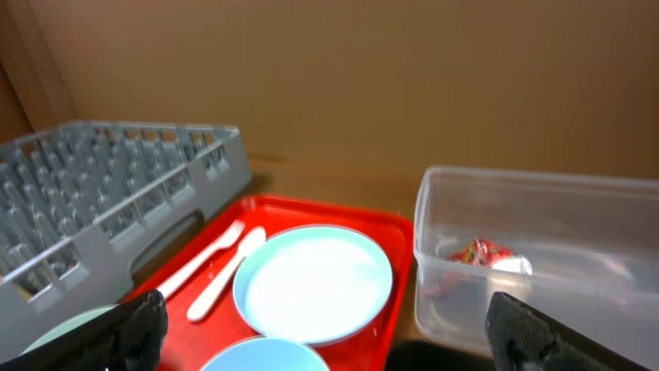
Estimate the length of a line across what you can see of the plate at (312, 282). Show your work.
True size ≈ 18.0 cm
Edge pixels: (240, 267), (387, 298)
Apparent size = √((387 − 240)² + (298 − 267)²) = 150 px
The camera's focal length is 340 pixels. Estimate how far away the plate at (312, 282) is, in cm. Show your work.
Distance from the camera = focal length × true size / apparent size = 340 × 18.0 / 150 = 40.8 cm
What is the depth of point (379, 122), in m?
0.62
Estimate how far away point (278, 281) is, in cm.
40.5
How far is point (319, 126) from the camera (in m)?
0.67
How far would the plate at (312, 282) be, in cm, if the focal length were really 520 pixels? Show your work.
Distance from the camera = focal length × true size / apparent size = 520 × 18.0 / 150 = 62.4 cm
